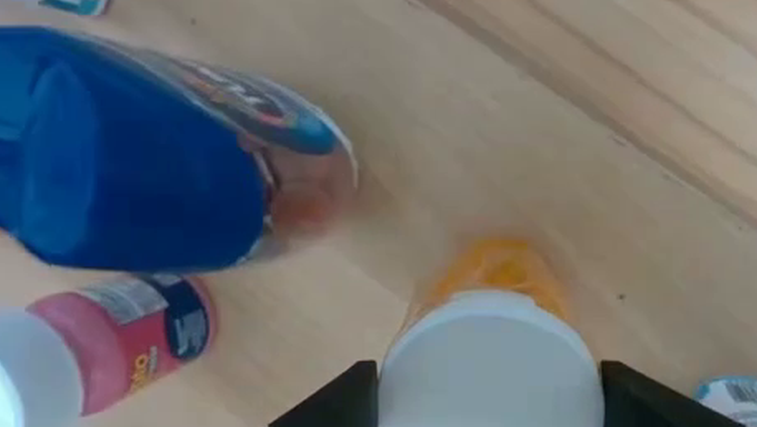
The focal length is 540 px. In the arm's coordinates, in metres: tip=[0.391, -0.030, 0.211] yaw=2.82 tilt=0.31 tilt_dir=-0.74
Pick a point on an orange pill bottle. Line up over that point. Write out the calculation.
Orange pill bottle: at (491, 391)
Where the gripper would land: (493, 381)
Error right in the picture: about 0.000 m
Error up in the picture: about -0.001 m
Picture right, in the arm's axes = (cos(yaw), sin(yaw)) = (cos(2.82), sin(2.82)) = (-0.949, 0.316)
Picture up, in the arm's axes = (-sin(yaw), cos(yaw)) = (-0.316, -0.949)
Move = error right * picture right + error up * picture up = 0.000 * (-0.949, 0.316) + (-0.001) * (-0.316, -0.949) = (0.000, 0.001) m
Goal = tip + move = (0.391, -0.030) + (0.000, 0.001) = (0.391, -0.029) m
Distance to move = sqrt(0.000^2 + 0.001^2) = 0.001 m
Lined up before moving (within 0.02 m)? 0.001 < 0.02, so yes
